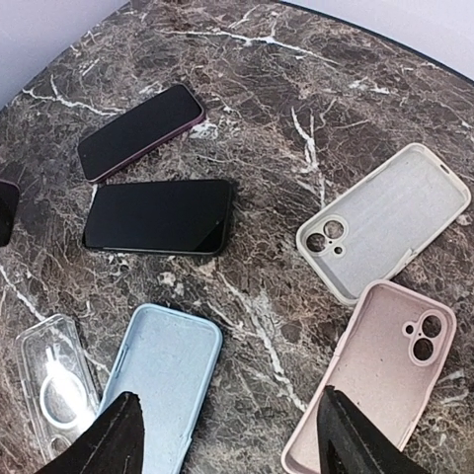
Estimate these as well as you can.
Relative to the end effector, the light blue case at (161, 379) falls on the left.
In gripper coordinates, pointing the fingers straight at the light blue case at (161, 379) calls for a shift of 5.3 centimetres left and 11.4 centimetres down.
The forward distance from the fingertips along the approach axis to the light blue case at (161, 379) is 10.8 centimetres.
